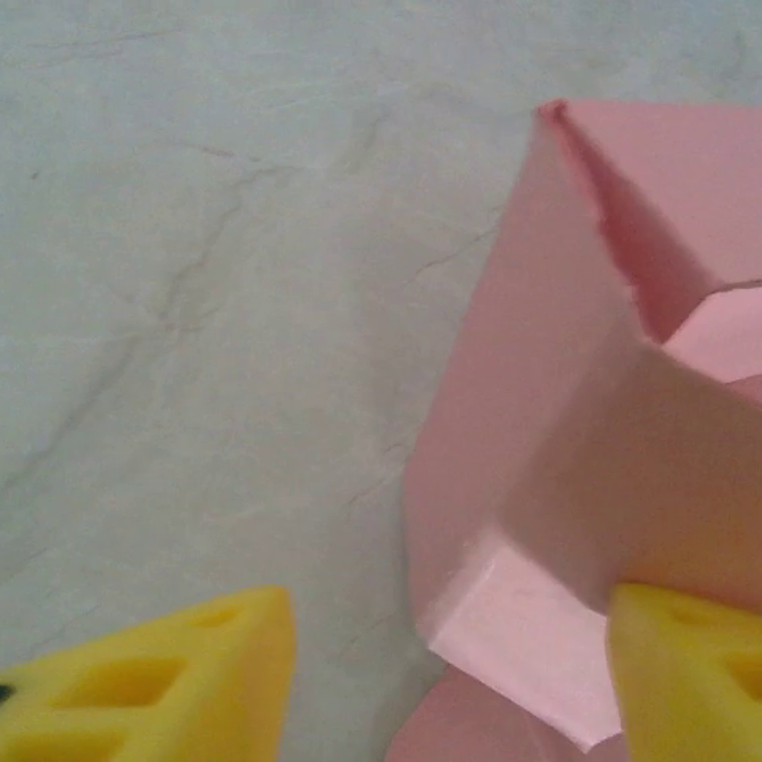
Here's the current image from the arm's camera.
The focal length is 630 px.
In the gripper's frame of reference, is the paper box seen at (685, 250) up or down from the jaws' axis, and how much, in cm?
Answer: The up/down offset of the paper box seen at (685, 250) from the tool axis, in gripper coordinates, is 5.4 cm up.
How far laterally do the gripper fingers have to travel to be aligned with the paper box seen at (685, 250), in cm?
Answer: Centering the tool tip on the paper box seen at (685, 250) calls for a sideways translation of 2.8 cm right.
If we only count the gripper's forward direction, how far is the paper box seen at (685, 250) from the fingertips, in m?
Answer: The remaining forward travel before the fingers are even with the paper box seen at (685, 250) is 0.007 m.
